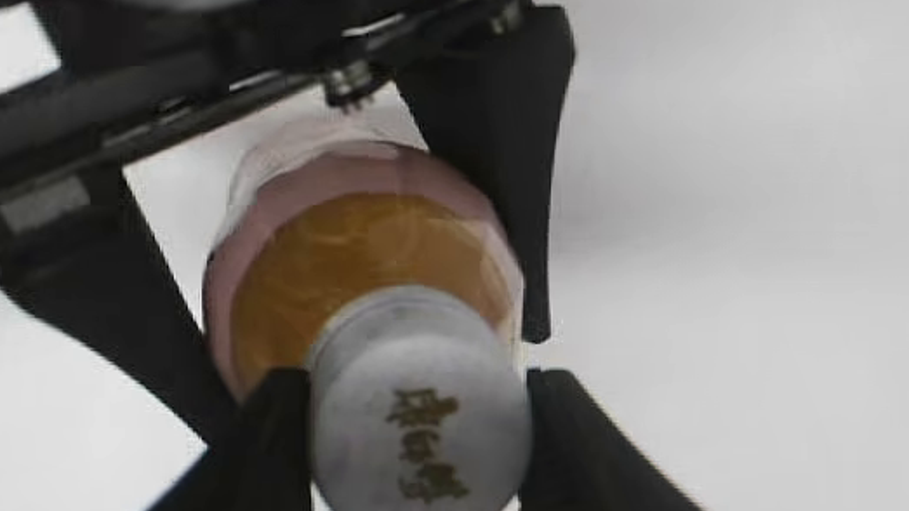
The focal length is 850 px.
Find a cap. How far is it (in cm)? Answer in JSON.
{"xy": [421, 414], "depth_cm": 10.2}
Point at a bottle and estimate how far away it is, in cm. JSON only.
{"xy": [364, 270], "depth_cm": 14.2}
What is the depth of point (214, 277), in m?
0.153
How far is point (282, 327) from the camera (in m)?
0.141
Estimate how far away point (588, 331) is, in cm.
34.4
